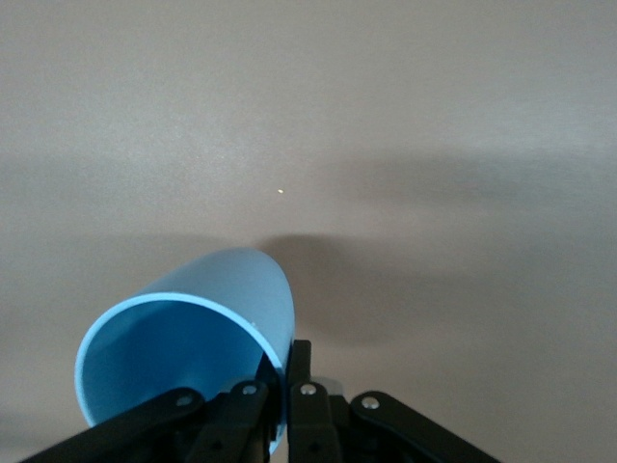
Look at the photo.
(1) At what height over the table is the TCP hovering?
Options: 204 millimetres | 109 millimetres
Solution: 109 millimetres
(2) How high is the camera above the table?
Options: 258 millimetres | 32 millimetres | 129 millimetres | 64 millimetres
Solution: 258 millimetres
